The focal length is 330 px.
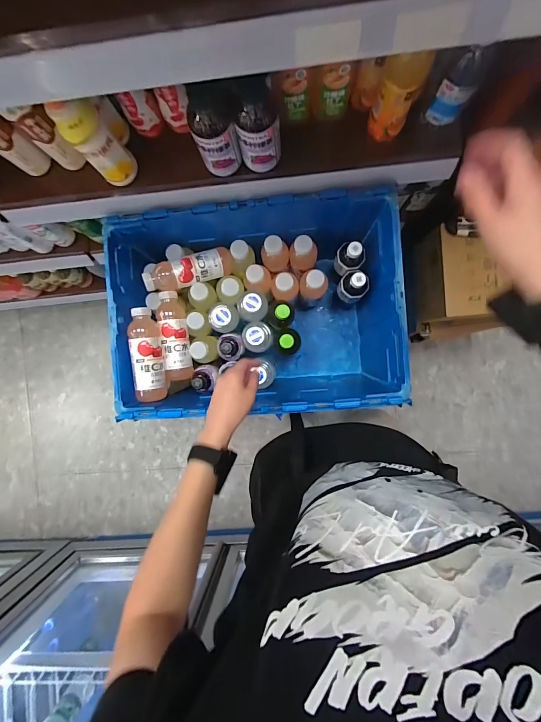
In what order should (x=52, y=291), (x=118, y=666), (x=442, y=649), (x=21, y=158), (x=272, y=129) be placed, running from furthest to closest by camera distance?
(x=52, y=291) > (x=21, y=158) > (x=272, y=129) > (x=118, y=666) > (x=442, y=649)

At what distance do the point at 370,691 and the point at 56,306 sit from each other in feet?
5.424

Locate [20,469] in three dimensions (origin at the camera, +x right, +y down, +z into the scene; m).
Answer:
(-1.158, 0.502, 1.525)

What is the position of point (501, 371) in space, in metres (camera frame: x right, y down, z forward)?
(0.894, 0.041, 1.274)

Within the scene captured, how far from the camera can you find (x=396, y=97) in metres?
0.497

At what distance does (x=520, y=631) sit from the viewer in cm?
21.0

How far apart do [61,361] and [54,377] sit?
0.082m

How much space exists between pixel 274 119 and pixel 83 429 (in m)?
1.470

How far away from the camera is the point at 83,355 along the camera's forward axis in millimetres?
1556

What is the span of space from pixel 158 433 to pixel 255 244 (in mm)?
995

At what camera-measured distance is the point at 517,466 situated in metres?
1.293

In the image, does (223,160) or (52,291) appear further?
(52,291)

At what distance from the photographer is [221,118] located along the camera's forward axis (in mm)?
499

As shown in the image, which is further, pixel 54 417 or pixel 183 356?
pixel 54 417

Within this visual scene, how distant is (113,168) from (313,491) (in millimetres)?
619

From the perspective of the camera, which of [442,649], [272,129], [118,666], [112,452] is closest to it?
[442,649]

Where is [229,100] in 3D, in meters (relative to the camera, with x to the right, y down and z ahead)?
(-0.059, -0.377, 0.478)

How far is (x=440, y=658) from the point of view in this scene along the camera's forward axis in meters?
0.206

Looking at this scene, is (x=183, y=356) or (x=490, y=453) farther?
(x=490, y=453)

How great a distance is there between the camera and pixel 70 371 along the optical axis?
58.44 inches

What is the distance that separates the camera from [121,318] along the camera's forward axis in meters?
0.693

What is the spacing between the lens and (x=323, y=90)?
537mm

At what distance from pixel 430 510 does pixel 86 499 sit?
1.604 m
